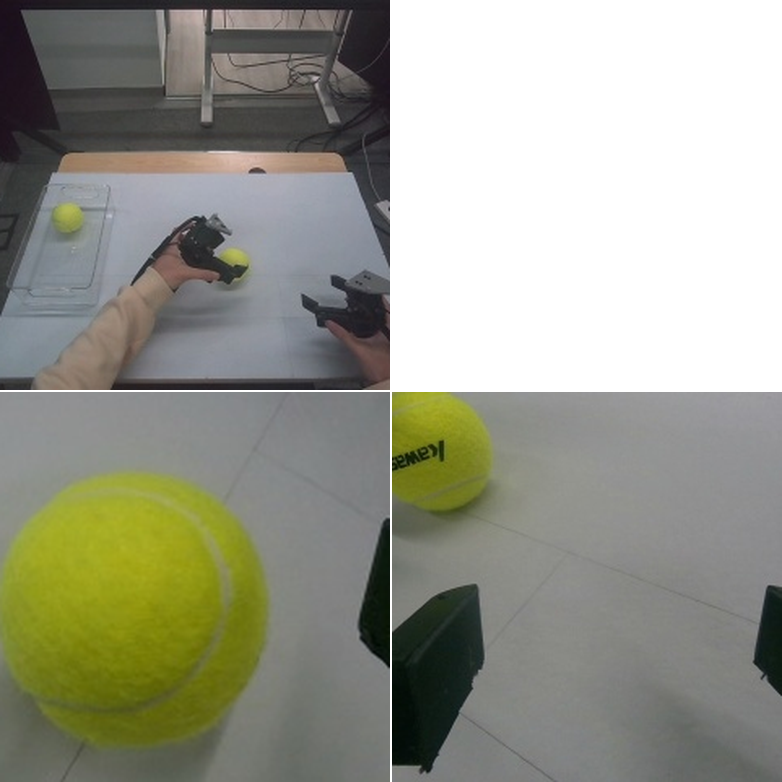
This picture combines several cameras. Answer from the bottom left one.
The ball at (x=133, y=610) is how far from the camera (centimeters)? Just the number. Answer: 9.6
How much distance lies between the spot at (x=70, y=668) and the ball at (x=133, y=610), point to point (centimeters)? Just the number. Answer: 1.7
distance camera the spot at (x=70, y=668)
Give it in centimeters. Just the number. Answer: 9.7
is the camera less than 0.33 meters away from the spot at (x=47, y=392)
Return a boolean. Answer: true
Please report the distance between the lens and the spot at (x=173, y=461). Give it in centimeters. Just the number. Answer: 19.0
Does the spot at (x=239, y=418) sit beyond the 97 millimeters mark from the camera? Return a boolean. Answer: true
